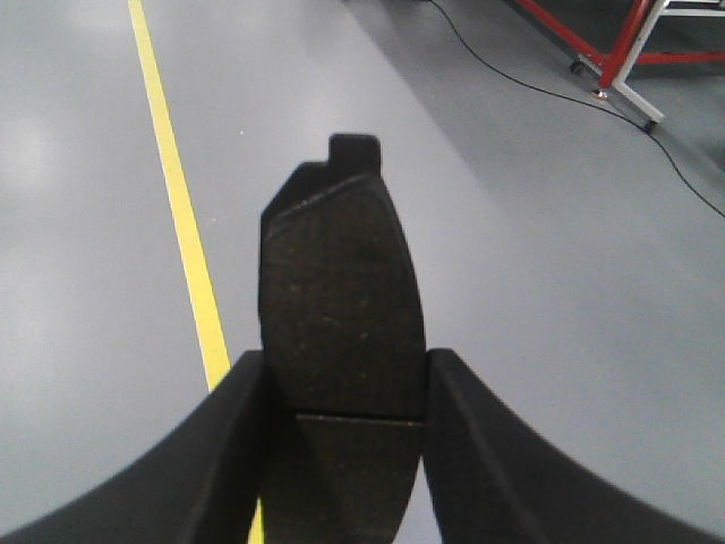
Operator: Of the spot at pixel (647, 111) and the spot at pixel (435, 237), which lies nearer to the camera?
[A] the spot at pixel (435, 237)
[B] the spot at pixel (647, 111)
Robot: A
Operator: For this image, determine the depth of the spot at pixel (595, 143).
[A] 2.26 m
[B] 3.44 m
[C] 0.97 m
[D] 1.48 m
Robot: A
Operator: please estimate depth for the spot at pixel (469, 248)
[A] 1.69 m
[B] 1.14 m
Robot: A
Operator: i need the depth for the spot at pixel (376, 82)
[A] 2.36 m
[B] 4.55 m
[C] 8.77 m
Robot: A
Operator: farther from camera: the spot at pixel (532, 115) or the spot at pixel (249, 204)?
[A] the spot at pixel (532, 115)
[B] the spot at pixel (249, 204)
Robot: A
